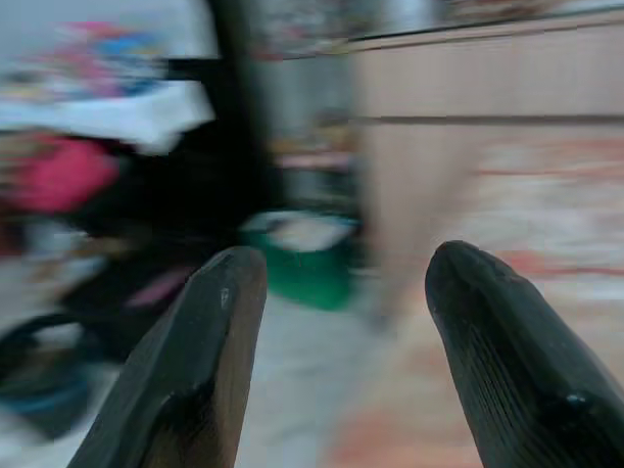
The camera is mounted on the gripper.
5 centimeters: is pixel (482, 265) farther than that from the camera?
Yes
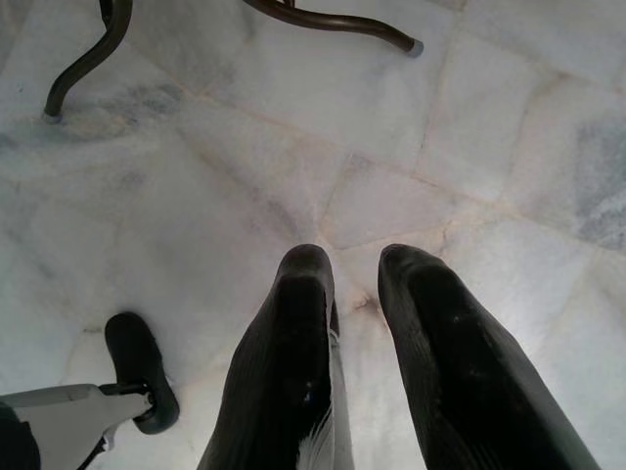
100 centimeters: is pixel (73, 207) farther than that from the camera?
No
